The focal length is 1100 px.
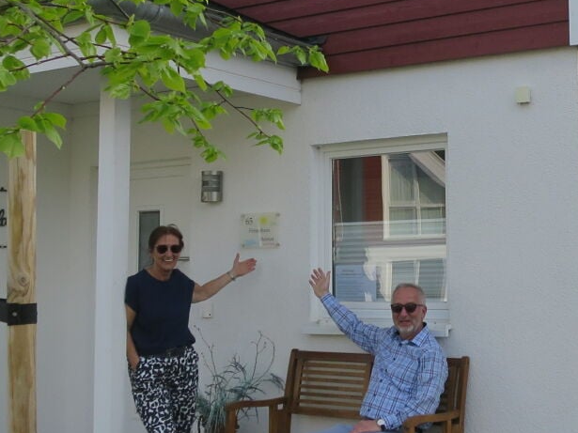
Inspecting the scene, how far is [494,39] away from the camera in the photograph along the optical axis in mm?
6196

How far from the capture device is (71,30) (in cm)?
610

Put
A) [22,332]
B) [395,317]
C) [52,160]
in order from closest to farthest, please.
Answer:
[22,332], [395,317], [52,160]

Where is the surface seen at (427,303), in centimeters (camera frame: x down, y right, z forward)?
(52, 82, 650)

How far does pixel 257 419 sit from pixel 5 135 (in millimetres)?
3993

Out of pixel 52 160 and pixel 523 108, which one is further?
pixel 52 160

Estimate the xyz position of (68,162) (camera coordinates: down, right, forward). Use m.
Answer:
(-0.39, -1.61, 8.07)

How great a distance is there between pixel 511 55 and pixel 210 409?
2.75m

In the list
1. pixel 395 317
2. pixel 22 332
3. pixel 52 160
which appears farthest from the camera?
pixel 52 160

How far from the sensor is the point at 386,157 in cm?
675

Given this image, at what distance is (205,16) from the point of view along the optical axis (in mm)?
6160

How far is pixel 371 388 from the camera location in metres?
5.97

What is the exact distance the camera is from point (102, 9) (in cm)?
562

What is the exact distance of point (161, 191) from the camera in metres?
7.72

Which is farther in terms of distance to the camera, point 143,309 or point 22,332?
point 143,309

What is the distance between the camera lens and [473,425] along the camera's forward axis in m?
6.12

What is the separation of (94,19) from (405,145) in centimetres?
304

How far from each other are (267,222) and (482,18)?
6.18 feet

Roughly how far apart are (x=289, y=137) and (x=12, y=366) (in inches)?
144

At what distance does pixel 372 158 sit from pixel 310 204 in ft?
1.58

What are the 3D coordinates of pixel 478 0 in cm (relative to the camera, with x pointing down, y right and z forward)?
(-126, 110, 630)

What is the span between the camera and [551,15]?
237 inches

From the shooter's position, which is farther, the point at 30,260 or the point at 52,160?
the point at 52,160
